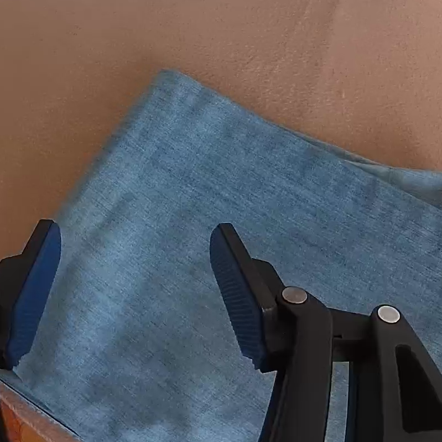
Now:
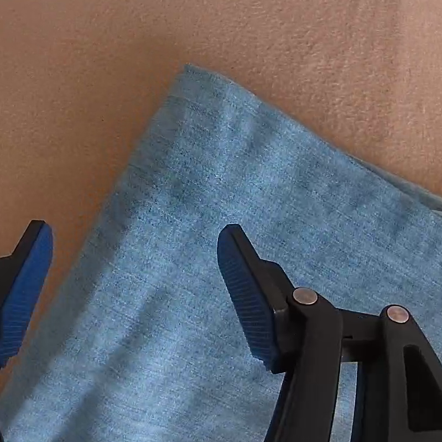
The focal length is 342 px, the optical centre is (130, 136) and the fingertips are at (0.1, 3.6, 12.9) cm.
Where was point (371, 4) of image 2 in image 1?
[306, 27]
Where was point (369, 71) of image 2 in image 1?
[296, 71]
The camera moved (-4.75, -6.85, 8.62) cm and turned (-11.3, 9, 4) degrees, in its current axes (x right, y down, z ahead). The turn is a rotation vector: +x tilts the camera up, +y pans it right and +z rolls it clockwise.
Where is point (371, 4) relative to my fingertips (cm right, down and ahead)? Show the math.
In image 1: (306, 27)
Lens distortion: too large to triangulate
Estimated depth ≈ 16.0 cm
Right of the camera ≈ 14.8 cm
Down from the camera ≈ -8.1 cm
From the fingertips = (right, down, depth) - fingertips = (14.8, -8.1, 16.0) - (0.1, 3.6, 12.9) = (14.7, -11.7, 3.1) cm
Would the fingertips close on that exact spot? no
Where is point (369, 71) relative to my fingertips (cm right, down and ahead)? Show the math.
In image 1: (296, 71)
Lens distortion: too large to triangulate
Estimated depth ≈ 15.2 cm
Right of the camera ≈ 13.2 cm
Down from the camera ≈ -3.6 cm
From the fingertips = (right, down, depth) - fingertips = (13.2, -3.6, 15.2) - (0.1, 3.6, 12.9) = (13.1, -7.2, 2.3) cm
Would the fingertips close on that exact spot? no
